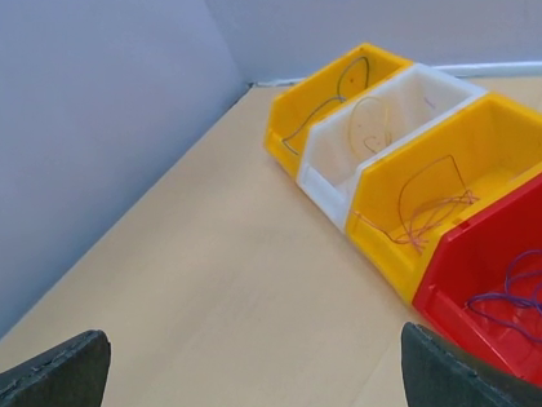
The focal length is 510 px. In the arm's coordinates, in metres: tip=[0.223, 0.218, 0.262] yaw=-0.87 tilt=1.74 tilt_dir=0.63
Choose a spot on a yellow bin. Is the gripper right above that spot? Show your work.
Yellow bin: at (496, 144)
Where the gripper would land: below the image
Gap right in the image ≈ 0.154 m
Gap up in the image ≈ 0.346 m
Image right, in the arm's axes = (cos(yaw), sin(yaw)) = (cos(-0.87), sin(-0.87)) = (0.645, -0.764)
Image up, in the arm's axes = (-sin(yaw), cos(yaw)) = (0.764, 0.645)
Move = gap right × image right + gap up × image up = 0.154 × (0.645, -0.764) + 0.346 × (0.764, 0.645) = (0.364, 0.106) m
New position = tip + move = (0.223, 0.218) + (0.364, 0.106) = (0.587, 0.324) m
Length of the move = √(0.364² + 0.106²) = 0.379 m
Lined up (within 0.02 m)? 0.379 ≥ 0.02, so no
